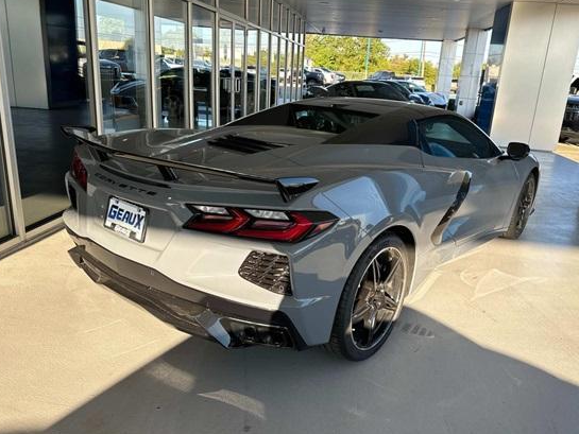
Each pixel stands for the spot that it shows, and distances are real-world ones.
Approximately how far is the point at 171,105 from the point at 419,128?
5.10m

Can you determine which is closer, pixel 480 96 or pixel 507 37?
pixel 507 37

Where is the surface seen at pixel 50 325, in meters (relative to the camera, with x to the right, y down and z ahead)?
(-1.32, 0.60, 2.78)

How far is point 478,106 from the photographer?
47.9 ft

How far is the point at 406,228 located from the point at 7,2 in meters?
13.3

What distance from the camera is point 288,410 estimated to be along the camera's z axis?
7.21 feet

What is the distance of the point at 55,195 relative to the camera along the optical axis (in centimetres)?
500

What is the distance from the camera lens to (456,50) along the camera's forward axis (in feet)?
107

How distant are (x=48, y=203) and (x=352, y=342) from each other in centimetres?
356

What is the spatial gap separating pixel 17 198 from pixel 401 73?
199 feet

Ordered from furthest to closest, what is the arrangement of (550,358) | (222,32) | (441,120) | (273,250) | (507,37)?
(507,37)
(222,32)
(441,120)
(550,358)
(273,250)

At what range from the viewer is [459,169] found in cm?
315

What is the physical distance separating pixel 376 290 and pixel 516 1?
38.5ft

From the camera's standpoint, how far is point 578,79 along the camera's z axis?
1754 cm

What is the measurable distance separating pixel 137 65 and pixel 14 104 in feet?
27.1

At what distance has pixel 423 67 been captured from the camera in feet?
168

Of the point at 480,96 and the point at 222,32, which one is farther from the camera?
the point at 480,96

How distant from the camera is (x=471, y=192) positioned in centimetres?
330

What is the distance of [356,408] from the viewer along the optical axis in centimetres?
222

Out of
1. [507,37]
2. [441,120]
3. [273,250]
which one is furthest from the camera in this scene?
[507,37]

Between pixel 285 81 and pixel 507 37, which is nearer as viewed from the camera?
pixel 507 37

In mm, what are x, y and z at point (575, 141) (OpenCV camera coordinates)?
(8301, -2190, 14181)

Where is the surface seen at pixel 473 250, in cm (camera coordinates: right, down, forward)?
(151, 28, 402)
